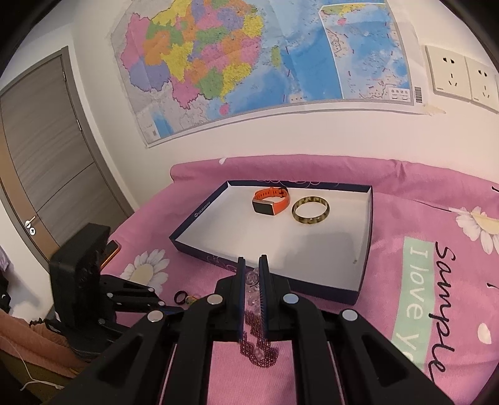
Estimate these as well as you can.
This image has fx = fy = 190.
Query: Let me know the depth of the map at (196,64).
1) 35.3 cm
2) 53.8 cm
Result: 1
Query: Report the point-to-point distance between the pink sheet at (413,206) and the orange-strapped watch at (265,207).
1) 25.5 cm
2) 16.1 cm
Result: 1
Query: From this photo, how wide is the orange-strapped watch at (265,207)?
1) 6.4 cm
2) 3.4 cm
3) 12.1 cm
Result: 1
